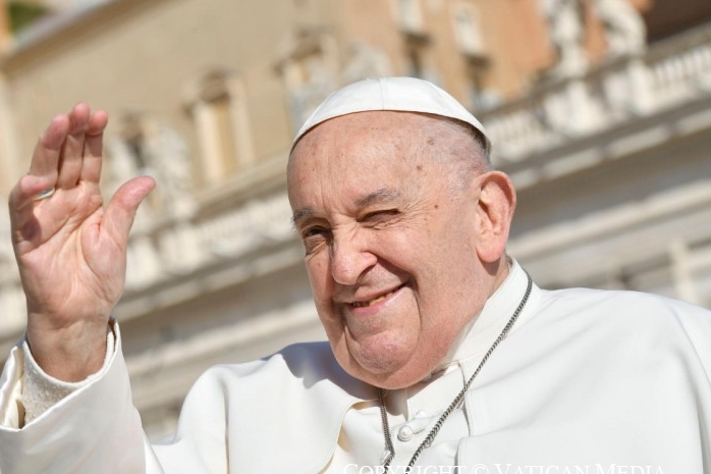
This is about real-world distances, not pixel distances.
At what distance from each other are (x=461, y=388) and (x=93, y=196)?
90cm

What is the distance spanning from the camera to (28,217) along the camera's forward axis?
271 centimetres

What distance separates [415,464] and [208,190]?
828 inches

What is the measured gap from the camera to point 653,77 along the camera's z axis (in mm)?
14557

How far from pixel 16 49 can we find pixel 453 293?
87.2ft

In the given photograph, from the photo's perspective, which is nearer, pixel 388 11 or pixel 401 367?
pixel 401 367

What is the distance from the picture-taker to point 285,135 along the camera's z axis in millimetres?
23240

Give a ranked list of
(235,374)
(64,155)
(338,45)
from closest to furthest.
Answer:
1. (64,155)
2. (235,374)
3. (338,45)

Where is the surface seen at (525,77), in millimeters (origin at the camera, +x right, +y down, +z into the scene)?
(3286, -3078, 26780)

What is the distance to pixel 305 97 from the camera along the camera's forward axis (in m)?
17.0

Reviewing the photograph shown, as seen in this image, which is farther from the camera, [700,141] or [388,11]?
[388,11]

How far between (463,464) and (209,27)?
22.6 m

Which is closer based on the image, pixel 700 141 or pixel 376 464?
pixel 376 464

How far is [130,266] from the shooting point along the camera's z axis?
1887 cm

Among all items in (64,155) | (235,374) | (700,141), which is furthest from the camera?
(700,141)

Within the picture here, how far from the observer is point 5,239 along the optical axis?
68.2 ft

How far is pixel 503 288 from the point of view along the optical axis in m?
3.12

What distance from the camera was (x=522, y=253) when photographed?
1489 cm

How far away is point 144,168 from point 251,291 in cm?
729

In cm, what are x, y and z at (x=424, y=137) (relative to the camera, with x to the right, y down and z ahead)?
(15, -21, 297)

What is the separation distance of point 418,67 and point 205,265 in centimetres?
807

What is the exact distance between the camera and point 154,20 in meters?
25.7

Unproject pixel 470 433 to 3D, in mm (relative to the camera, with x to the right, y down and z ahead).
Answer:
(240, 411, 2885)
